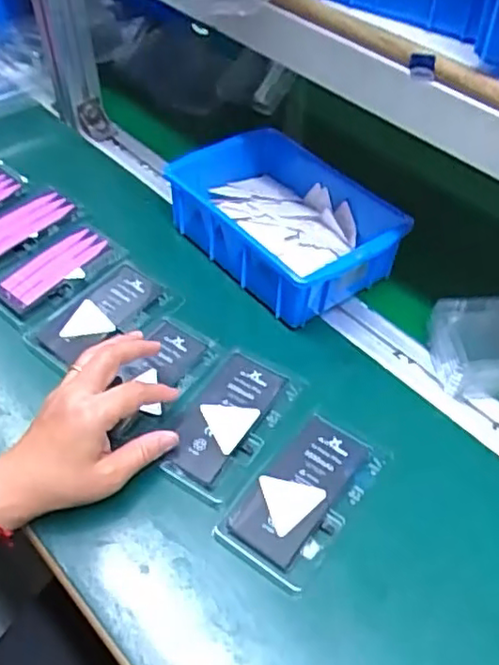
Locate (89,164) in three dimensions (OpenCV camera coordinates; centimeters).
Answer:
(-18.8, -19.7, 77.2)

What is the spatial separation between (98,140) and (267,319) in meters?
0.35

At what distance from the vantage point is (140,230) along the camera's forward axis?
69.8 centimetres

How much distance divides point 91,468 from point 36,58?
1.962 feet

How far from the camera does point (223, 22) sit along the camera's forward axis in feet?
1.65

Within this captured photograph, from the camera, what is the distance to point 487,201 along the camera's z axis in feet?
2.45

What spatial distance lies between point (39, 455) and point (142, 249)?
1.007 feet

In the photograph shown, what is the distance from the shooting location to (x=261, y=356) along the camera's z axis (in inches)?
21.43

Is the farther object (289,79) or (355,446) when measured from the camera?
(289,79)

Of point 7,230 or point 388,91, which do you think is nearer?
point 388,91

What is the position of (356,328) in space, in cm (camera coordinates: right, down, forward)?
(9.4, -0.3, 58.0)

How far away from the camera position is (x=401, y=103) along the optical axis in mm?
449

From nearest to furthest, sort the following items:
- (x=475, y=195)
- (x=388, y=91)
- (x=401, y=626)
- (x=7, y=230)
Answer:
1. (x=401, y=626)
2. (x=388, y=91)
3. (x=7, y=230)
4. (x=475, y=195)

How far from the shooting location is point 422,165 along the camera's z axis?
70.6 cm

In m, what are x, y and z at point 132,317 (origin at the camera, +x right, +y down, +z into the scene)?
(-0.104, -0.013, 0.576)

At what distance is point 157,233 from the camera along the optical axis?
2.226ft

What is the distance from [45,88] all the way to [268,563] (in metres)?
0.67

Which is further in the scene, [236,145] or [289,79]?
[289,79]

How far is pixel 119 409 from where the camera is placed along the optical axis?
0.45 meters

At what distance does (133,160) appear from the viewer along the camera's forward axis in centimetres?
75.4

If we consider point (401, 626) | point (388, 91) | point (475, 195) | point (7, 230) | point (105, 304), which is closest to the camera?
point (401, 626)

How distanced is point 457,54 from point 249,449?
0.29m
